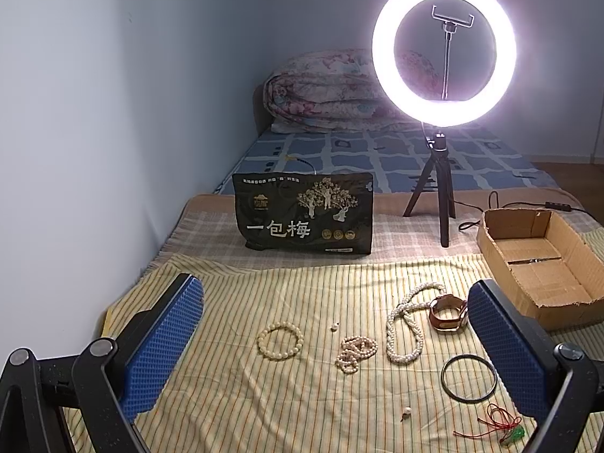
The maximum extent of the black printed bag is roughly 23.6 cm.
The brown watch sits 44.0 cm from the camera.
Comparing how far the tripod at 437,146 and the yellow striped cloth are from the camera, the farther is the tripod.
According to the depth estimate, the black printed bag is 56.1 cm from the camera.
